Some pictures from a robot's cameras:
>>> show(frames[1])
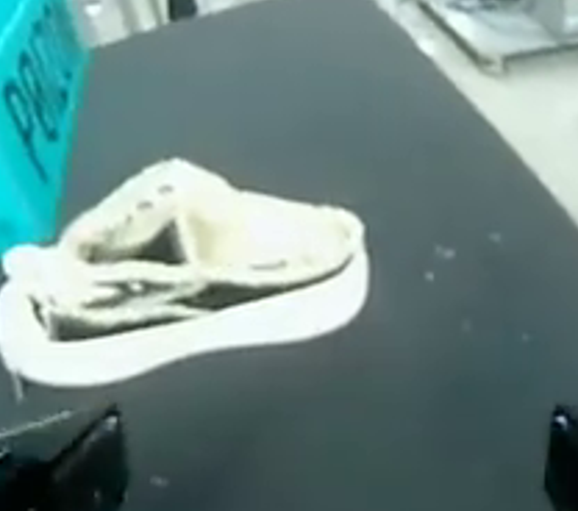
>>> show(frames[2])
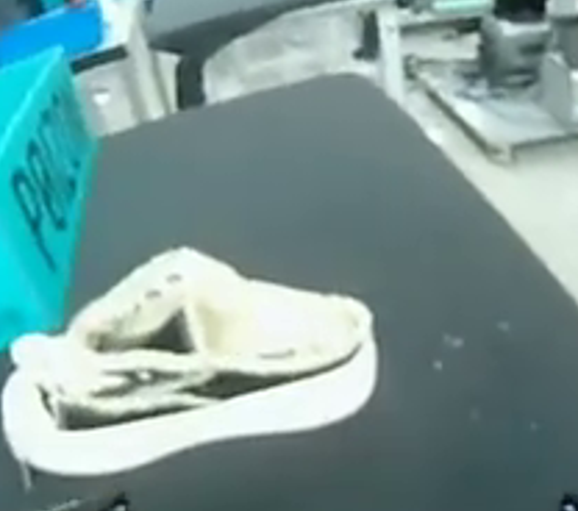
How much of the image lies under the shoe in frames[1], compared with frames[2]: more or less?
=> More.
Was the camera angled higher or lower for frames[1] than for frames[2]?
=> Lower.
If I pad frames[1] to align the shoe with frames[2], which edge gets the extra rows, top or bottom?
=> Top.
